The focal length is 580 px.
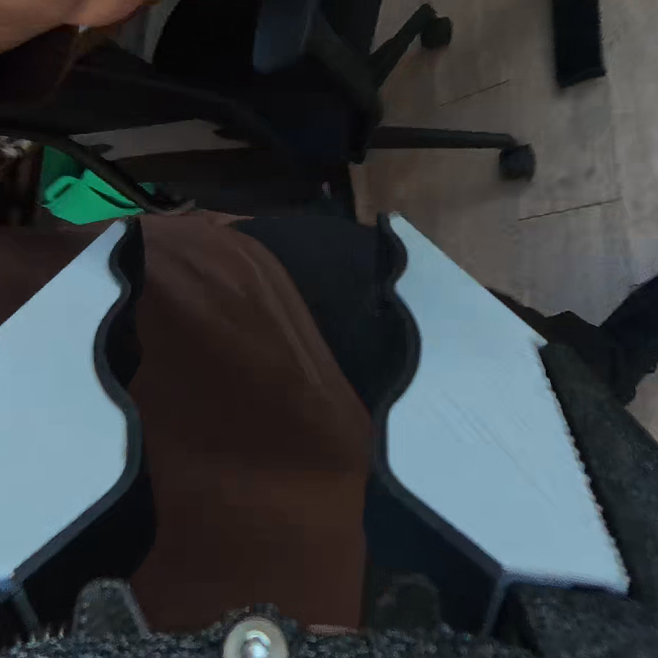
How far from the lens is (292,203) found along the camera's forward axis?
94.6 centimetres

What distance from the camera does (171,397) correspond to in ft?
0.765

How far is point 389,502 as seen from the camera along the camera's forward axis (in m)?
0.075

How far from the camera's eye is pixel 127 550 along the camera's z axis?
72mm

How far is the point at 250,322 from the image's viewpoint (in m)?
0.271

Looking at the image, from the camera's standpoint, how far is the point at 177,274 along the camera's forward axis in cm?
26.7

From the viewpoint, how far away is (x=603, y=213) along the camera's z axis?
3.403 feet

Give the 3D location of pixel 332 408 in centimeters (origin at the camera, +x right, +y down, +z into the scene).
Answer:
(-0.2, 3.6, 28.1)

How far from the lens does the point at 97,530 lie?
66mm

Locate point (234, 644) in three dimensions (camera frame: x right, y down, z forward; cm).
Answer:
(-0.9, 2.9, 5.6)

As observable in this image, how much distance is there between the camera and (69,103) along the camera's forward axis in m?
0.668
